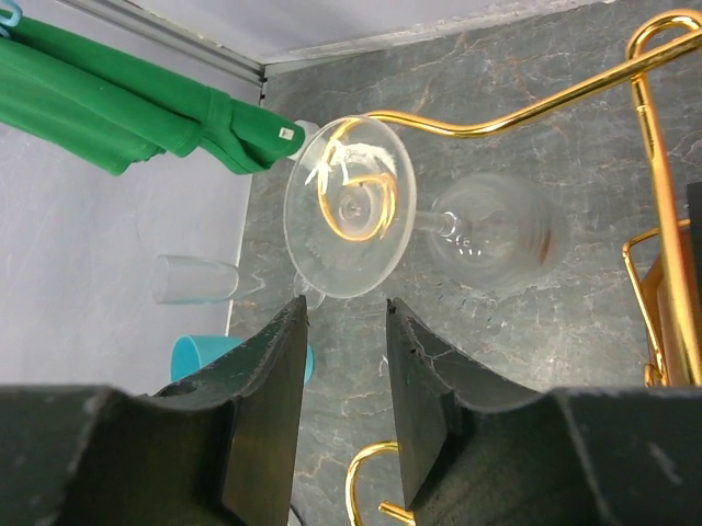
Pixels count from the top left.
Operator: Say which is nearer to the lens: the point at [590, 366] or the point at [428, 457]. Format: JSON
Robot: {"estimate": "point at [428, 457]"}
Operator: Between the point at [603, 289] and the point at [484, 166], which is further from where the shot was taken? Format: JSON
Robot: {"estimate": "point at [484, 166]"}
Operator: I want to know how far the point at [484, 166] is from the point at [656, 429]. Give it in centimetres. Format: JSON
Robot: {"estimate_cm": 42.4}
Operator: In this picture, how far from the camera is the point at [656, 429], in centimetres? Format: JSON
Robot: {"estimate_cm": 3.3}
Operator: What is the distance between the camera and the point at [681, 296], in centimetres? Format: JSON
Robot: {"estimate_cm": 9.4}
Operator: Would the point at [240, 404] be more than 3 centimetres from the camera in this shot? Format: JSON
Robot: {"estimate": true}
